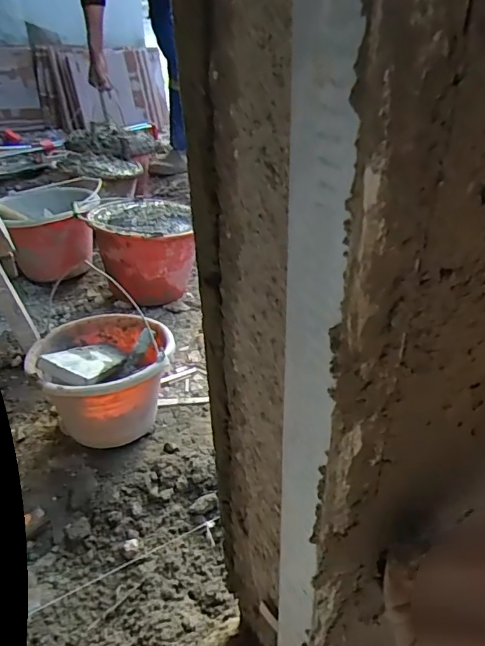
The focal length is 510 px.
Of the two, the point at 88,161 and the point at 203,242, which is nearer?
the point at 203,242

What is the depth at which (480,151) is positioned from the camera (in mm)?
152

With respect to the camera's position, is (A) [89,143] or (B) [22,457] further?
(A) [89,143]

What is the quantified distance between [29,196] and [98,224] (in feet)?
1.346

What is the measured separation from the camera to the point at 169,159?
2.186m

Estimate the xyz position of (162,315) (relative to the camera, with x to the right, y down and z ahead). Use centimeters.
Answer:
(-20.0, -1.8, 126.8)

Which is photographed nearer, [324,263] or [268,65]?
[324,263]

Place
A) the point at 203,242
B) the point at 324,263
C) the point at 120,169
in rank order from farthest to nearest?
the point at 120,169
the point at 203,242
the point at 324,263

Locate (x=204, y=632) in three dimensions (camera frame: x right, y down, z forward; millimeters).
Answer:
(-46, 375, 617)

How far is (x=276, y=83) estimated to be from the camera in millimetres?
196

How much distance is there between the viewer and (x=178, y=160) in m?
2.195

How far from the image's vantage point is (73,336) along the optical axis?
96.3cm

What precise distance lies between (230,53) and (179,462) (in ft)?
2.419

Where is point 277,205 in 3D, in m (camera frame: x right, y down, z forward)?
(0.015, -0.051, 0.223)

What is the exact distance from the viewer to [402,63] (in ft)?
0.403

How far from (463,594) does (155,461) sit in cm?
70.5

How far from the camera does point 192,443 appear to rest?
0.920m

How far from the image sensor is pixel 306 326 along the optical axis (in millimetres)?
177

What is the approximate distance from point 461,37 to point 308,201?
0.055 metres

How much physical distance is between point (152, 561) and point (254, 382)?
526 millimetres

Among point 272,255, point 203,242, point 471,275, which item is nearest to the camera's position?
point 471,275

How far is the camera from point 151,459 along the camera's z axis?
875mm

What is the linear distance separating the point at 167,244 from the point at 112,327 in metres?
0.283
